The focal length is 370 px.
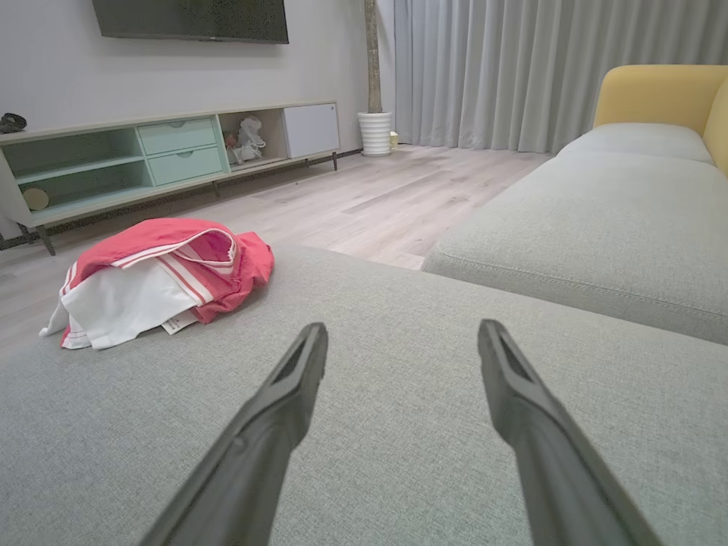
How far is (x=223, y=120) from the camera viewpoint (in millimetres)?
2600

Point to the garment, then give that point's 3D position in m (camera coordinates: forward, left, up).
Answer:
(153,283), at (0.407, 0.219, -0.012)

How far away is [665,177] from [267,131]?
2.44 meters

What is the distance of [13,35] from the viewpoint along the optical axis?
1789 mm

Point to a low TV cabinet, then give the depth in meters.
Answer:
(153, 158), 2.035 meters

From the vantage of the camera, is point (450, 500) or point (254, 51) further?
point (254, 51)

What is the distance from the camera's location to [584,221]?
0.65 m

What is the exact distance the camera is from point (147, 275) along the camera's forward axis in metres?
0.41

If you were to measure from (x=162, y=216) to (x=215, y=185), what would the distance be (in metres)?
0.41

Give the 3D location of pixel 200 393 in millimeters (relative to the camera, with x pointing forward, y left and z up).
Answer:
(315, 136, -101)

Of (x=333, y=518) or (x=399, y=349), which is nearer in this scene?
(x=333, y=518)

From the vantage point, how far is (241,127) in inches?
105.51

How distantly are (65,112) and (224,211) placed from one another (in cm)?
86.4

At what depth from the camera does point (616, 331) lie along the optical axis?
35.0 centimetres

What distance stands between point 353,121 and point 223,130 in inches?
56.80

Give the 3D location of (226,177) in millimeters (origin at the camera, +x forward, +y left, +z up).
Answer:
(2356, 818, 569)

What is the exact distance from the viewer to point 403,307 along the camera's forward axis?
1.338ft

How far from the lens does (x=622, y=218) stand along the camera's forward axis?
64.6cm

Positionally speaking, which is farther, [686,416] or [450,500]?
[686,416]
